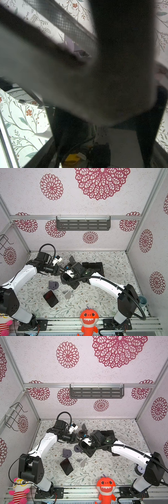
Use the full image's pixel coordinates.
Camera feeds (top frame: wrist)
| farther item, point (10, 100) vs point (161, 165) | Point (10, 100) |
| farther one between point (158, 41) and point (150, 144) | Point (158, 41) |
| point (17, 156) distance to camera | 11 inches |
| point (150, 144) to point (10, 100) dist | 14 inches |
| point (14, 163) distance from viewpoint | 11 inches |
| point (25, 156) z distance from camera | 11 inches |
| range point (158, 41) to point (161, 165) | 11 inches |
